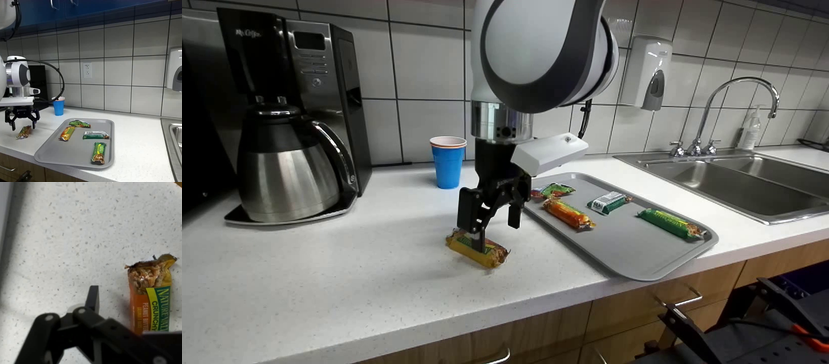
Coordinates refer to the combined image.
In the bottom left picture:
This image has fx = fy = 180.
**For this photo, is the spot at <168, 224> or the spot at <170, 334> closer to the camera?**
the spot at <170, 334>

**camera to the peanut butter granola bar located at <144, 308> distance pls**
approx. 17.9 cm

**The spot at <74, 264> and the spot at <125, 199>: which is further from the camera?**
the spot at <74, 264>

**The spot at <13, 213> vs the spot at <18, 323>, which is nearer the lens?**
the spot at <13, 213>

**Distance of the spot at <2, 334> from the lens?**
approx. 23.5 cm

